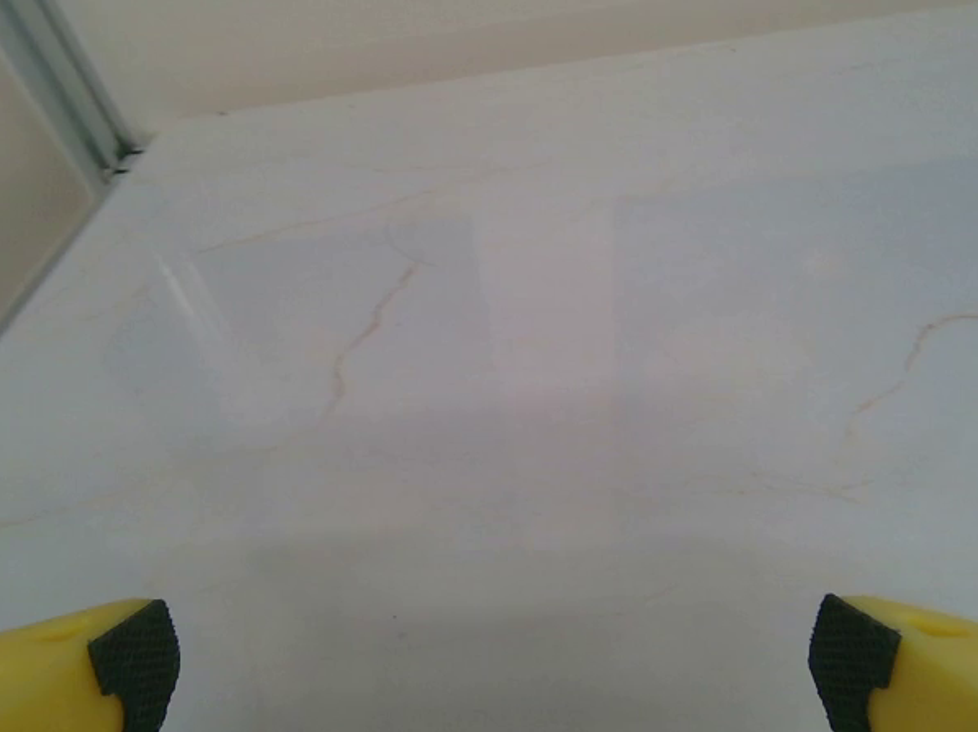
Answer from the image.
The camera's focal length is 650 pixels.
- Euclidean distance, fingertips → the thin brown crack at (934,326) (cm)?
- 21.9 centimetres
